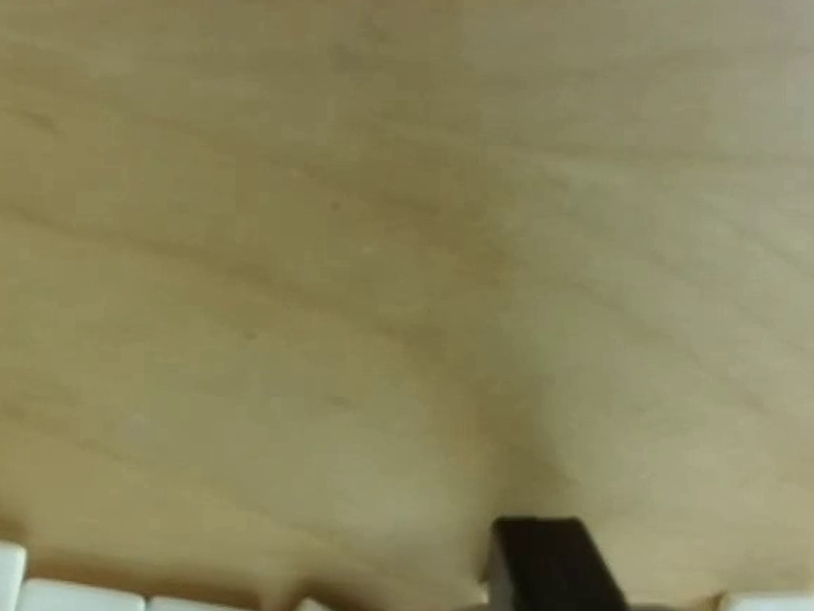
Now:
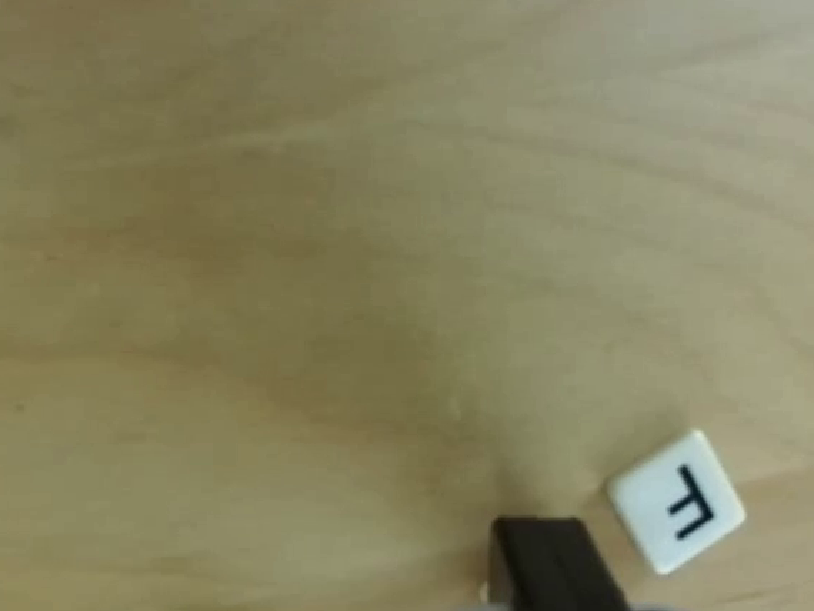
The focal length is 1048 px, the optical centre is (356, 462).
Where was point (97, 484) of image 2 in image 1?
[288, 432]
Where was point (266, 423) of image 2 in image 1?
[461, 432]
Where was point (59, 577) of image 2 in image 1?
[218, 503]
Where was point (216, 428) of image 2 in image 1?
[415, 420]
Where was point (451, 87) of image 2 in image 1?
[757, 189]
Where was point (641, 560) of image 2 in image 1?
out of view
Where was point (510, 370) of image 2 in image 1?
[691, 465]
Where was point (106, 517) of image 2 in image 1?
[283, 464]
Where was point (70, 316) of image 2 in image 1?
[330, 267]
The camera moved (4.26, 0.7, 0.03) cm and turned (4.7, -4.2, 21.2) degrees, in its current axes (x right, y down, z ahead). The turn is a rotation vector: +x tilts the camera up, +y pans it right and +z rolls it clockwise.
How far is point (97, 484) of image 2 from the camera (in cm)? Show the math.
Match in image 1: (288, 432)
Lens distortion: small
Corrected for the turn = (288, 432) rotated by (-4.7, 4.2, -21.2) degrees = (373, 529)
Disparity in x = 373 - 97 = 276 px
Pixels from centre = 373 - 356 = 17 px
Depth = (focal length * move right - pixels from centre * move ahead) / disparity = (1048 * 4.26 - 17 * 0.03) / 276 = (4464.48 - 0.51) / 276 = 4463.97 / 276 = 16.2 cm
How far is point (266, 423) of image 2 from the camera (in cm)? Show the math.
Match in image 1: (461, 432)
Lens distortion: small
Corrected for the turn = (461, 432) rotated by (-4.7, 4.2, -21.2) degrees = (535, 466)
Disparity in x = 535 - 266 = 269 px
Pixels from centre = 535 - 356 = 179 px
Depth = (focal length * move right - pixels from centre * move ahead) / disparity = (1048 * 4.26 - 179 * 0.03) / 269 = (4464.48 - 5.37) / 269 = 4459.11 / 269 = 16.6 cm
